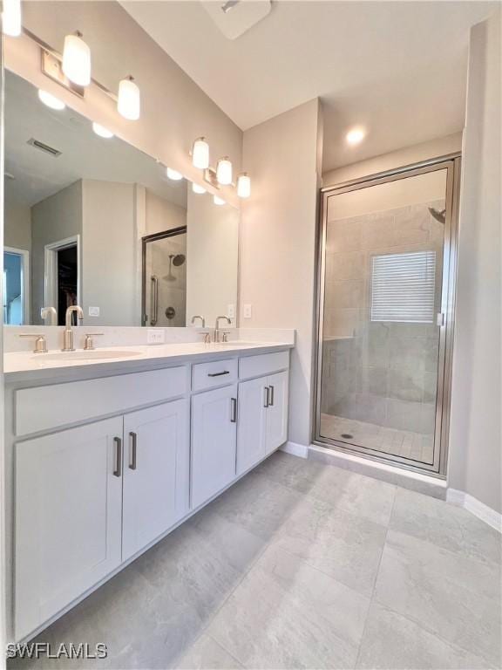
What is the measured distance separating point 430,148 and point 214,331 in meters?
2.47

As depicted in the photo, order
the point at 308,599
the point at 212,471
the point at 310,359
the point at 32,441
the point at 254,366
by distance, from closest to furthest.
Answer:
the point at 32,441 < the point at 308,599 < the point at 212,471 < the point at 254,366 < the point at 310,359

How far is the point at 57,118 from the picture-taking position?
1.24m

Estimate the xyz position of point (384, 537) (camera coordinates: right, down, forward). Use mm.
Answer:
(637, 965, 1291)

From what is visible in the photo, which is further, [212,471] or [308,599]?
[212,471]

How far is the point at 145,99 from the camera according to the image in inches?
61.4

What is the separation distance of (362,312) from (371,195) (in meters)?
0.97

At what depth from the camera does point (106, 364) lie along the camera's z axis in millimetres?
892

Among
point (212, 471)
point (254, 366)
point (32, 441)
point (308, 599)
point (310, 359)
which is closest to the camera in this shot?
point (32, 441)

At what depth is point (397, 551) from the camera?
1.21 meters

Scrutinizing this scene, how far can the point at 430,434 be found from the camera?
1915 millimetres

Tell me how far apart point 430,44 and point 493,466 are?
2350 mm

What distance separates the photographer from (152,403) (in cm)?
106

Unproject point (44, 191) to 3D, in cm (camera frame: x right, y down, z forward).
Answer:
(-94, -65, 123)

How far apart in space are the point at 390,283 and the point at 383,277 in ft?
0.23

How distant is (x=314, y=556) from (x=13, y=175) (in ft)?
6.82

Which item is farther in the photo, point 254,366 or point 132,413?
point 254,366

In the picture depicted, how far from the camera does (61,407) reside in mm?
808

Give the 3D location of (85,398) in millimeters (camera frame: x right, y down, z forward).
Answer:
(-526, 201, 863)

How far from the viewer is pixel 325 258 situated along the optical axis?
6.89ft

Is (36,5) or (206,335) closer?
(36,5)

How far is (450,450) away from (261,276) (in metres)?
1.68

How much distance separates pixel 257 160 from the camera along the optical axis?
2221mm
